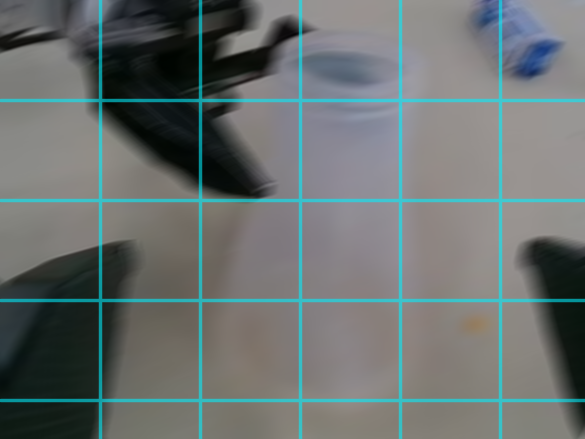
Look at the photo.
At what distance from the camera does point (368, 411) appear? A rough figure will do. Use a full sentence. Point (368, 411) lies at roughly 0.22 m from the camera.
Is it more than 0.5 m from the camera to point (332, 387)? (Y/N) N
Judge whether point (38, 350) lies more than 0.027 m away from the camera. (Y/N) Y
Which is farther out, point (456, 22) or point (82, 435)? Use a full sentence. Of point (456, 22) and point (82, 435), the one farther from the camera is point (456, 22).
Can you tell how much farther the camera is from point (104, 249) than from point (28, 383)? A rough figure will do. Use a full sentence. The extra depth of point (104, 249) over point (28, 383) is 0.04 m.
